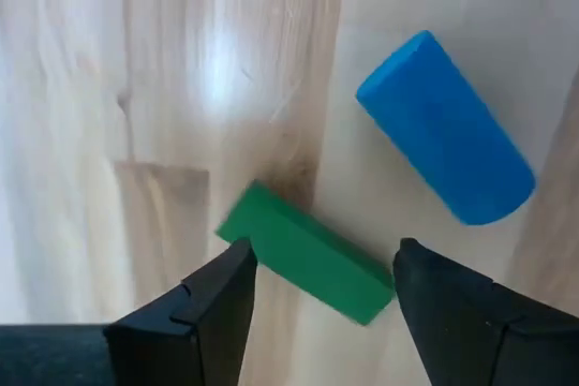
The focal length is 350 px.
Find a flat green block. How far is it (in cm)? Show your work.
Position in the image: (305, 253)
Opposite edges: (235, 206), (385, 305)
Size in pixels = √((385 - 235)² + (305 - 206)²) = 180 px
Physical size ≈ 7.5 cm
Distance from the camera = focal length × physical size / size in pixels = 350 × 7.5 / 180 = 14.6 cm
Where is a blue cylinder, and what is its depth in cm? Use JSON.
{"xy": [445, 129], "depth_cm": 10.8}
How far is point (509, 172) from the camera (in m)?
0.11
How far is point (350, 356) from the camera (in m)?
0.17
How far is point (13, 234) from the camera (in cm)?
15.7
